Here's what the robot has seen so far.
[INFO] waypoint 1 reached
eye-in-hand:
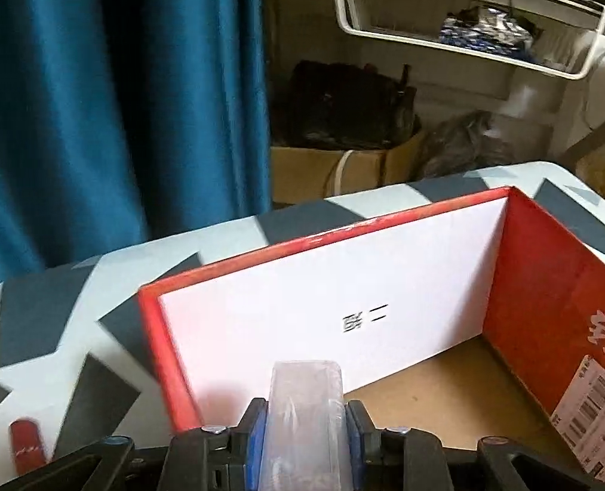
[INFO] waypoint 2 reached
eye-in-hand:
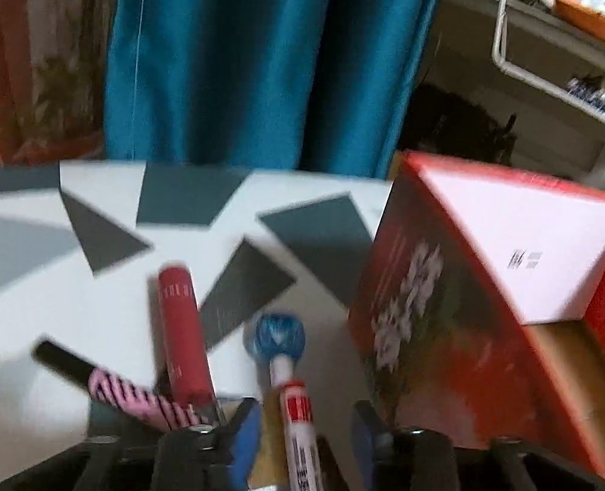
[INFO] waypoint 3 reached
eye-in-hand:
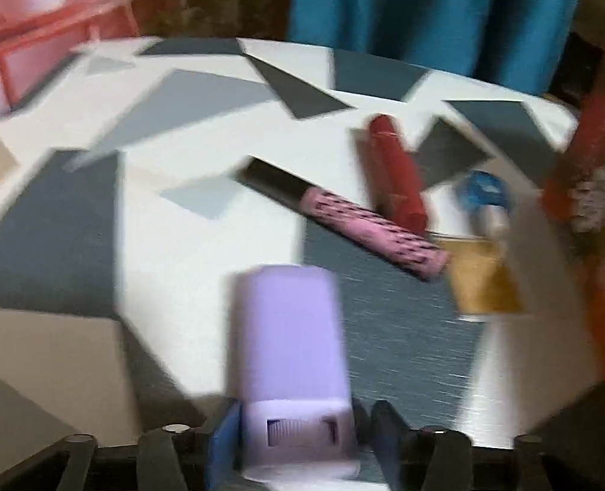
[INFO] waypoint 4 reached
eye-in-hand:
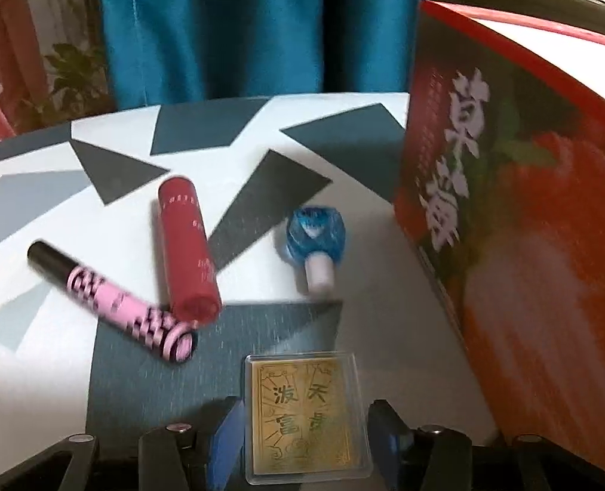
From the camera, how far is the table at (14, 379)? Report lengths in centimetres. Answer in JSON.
{"value_cm": 17.7}
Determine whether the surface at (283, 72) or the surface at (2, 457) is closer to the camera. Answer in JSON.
{"value": "surface at (2, 457)"}
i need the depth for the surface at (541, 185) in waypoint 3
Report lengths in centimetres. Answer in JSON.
{"value_cm": 30.9}
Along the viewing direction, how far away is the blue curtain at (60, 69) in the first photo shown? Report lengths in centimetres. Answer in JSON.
{"value_cm": 29.9}
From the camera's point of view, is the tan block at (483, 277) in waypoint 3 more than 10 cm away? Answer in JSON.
{"value": true}
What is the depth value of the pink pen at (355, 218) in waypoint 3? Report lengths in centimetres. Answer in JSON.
{"value_cm": 23.6}
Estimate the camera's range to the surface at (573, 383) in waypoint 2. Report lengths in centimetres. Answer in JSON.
{"value_cm": 29.2}
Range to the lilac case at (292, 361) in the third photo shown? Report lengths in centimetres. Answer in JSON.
{"value_cm": 15.4}
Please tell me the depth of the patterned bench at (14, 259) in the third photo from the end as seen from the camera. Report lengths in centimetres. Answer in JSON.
{"value_cm": 30.2}
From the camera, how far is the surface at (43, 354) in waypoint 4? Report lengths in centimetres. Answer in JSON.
{"value_cm": 18.9}
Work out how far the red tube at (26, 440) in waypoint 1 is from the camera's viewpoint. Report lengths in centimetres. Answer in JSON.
{"value_cm": 23.4}
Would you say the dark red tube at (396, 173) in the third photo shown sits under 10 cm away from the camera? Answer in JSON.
{"value": false}
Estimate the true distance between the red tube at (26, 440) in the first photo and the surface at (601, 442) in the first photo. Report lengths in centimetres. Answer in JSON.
{"value_cm": 37.2}
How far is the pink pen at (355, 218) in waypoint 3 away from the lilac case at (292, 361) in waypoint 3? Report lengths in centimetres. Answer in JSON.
{"value_cm": 10.4}
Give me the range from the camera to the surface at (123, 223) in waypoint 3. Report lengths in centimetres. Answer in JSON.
{"value_cm": 23.7}
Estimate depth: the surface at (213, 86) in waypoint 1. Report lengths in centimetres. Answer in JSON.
{"value_cm": 42.3}
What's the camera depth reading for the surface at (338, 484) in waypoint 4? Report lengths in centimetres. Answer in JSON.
{"value_cm": 14.8}
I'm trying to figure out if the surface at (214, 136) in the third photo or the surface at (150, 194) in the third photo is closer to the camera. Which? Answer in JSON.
{"value": "surface at (150, 194) in the third photo"}
